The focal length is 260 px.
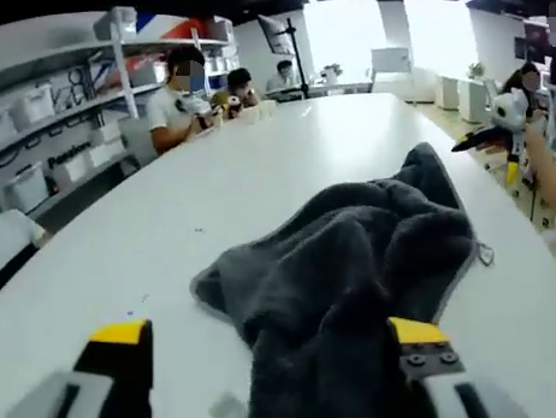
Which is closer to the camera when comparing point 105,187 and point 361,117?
point 361,117

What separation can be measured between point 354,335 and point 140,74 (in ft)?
11.015

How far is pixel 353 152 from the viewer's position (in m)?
0.662

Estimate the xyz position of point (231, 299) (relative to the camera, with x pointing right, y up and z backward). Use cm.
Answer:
(-5.0, -9.8, -25.9)

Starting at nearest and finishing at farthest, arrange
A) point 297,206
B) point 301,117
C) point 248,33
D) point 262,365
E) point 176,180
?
point 262,365 < point 297,206 < point 176,180 < point 301,117 < point 248,33

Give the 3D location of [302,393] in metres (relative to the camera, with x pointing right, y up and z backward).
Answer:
(0.020, -0.150, -0.166)

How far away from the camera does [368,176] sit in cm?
52.1

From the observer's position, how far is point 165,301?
0.310 metres

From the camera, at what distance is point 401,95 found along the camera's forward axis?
17.840ft

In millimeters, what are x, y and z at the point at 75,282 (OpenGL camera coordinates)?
(-408, -148, -371)

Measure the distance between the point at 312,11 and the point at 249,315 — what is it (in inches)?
259.15

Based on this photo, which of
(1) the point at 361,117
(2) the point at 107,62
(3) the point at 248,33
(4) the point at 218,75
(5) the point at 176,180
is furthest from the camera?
(3) the point at 248,33

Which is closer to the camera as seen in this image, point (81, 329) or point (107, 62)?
point (81, 329)

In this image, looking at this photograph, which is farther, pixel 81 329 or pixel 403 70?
pixel 403 70

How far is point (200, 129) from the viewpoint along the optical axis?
1401mm

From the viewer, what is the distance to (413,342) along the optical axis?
0.256ft

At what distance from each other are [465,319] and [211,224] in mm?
436

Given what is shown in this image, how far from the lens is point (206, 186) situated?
65.1 centimetres

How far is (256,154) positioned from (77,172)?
1.805m

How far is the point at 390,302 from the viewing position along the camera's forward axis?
22.1 cm

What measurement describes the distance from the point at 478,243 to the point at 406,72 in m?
6.606

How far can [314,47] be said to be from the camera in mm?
5087

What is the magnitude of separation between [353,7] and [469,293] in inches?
261.66
